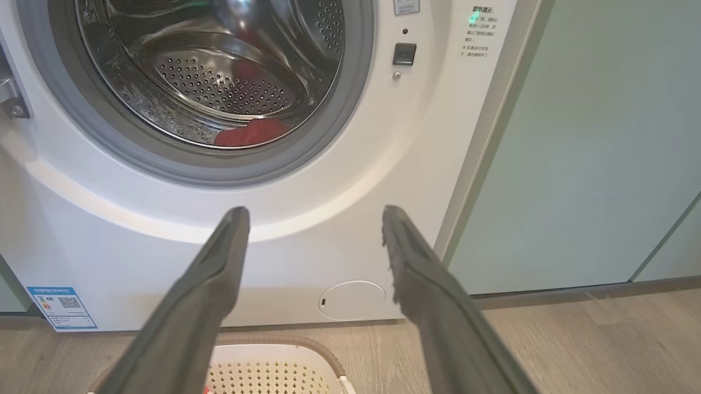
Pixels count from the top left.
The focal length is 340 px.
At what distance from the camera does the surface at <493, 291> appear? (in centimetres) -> 63.6
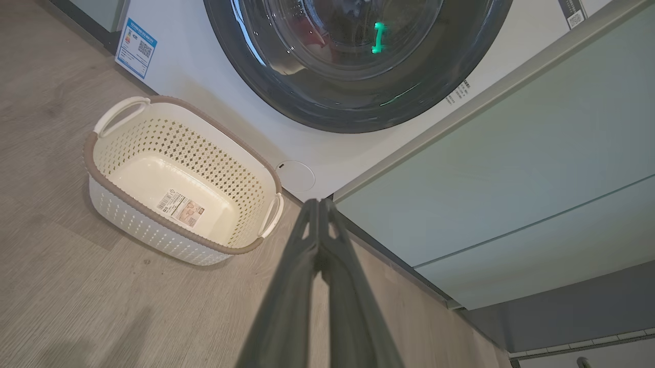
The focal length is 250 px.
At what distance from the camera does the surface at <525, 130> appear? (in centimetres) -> 50.7
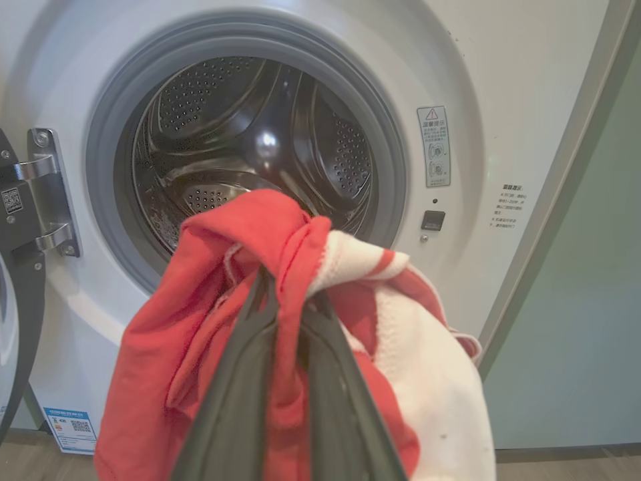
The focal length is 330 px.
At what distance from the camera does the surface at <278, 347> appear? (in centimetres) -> 7.8
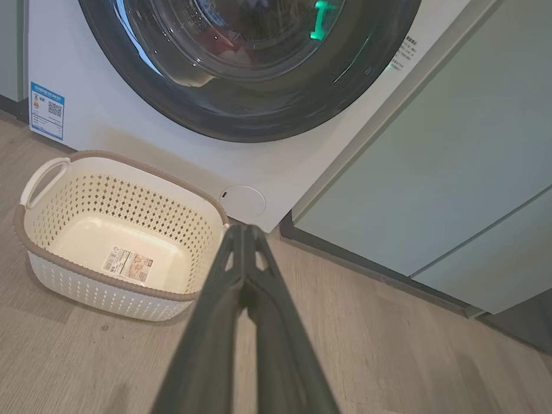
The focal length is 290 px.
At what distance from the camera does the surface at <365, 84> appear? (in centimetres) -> 45.5
